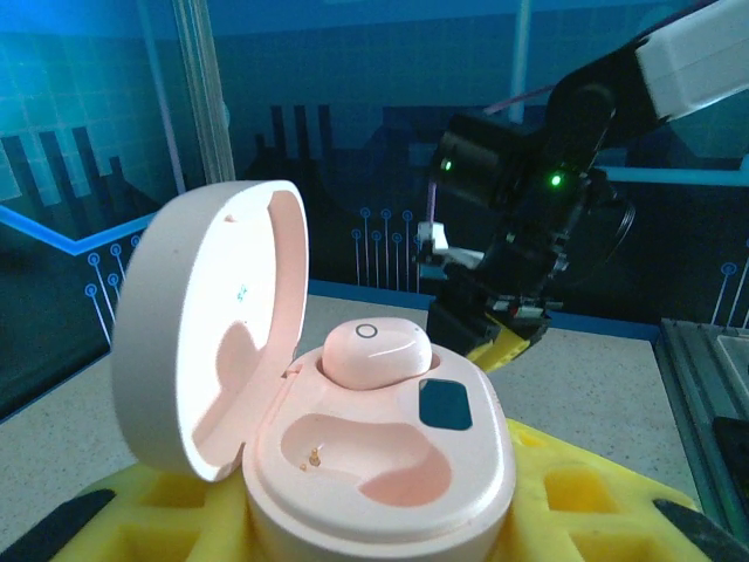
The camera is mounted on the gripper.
Were the photo reflected across its horizontal midline, where would the lid end up, left or right? Answer: Left.
If this image were mirrored left-to-right, would the seated earbud at (370,354) then be to the right or left of the lid? Answer: Left.
